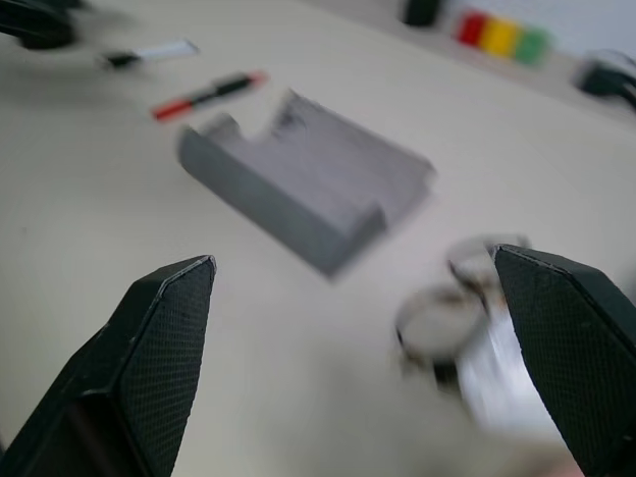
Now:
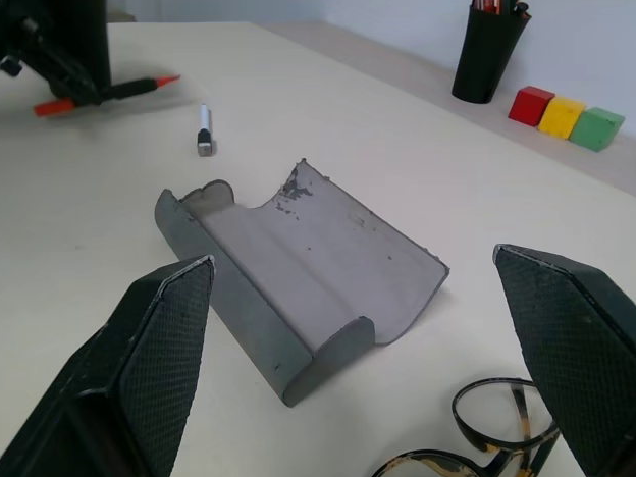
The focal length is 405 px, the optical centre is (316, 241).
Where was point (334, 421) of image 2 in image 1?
[365, 284]
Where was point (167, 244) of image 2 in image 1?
[192, 177]
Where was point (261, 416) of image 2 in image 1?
[310, 288]
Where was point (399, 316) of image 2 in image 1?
[395, 208]
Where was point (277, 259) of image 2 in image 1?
[288, 177]
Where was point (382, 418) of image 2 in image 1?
[399, 278]
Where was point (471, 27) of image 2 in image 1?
out of view
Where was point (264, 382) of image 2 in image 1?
[305, 267]
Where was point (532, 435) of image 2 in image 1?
hidden
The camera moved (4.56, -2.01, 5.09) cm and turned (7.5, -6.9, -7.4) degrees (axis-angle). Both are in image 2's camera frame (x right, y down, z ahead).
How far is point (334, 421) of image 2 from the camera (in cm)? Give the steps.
Match in image 1: (365, 284)
Lens distortion: small
With the camera's turn undone = (365, 284) rotated by (-7.5, 6.9, 7.4) degrees = (407, 350)
Parallax in x = 407 - 334 = 73 px
Pixels from centre = 407 - 316 = 91 px
Depth = (focal length * move right - pixels from centre * move ahead) / parallax = (405 * 4.56 - 91 * 5.09) / 73 = (1846.8 - 463.19) / 73 = 1383.61 / 73 = 19.0 cm
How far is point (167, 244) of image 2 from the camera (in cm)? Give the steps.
Match in image 1: (192, 177)
Lens distortion: small
With the camera's turn undone = (192, 177) rotated by (-7.5, 6.9, 7.4) degrees = (250, 220)
Parallax in x = 250 - 167 = 83 px
Pixels from centre = 250 - 316 = -66 px
Depth = (focal length * move right - pixels from centre * move ahead) / parallax = (405 * 4.56 - (-66) * 5.09) / 83 = (1846.8 - (-335.94)) / 83 = 2182.74 / 83 = 26.3 cm
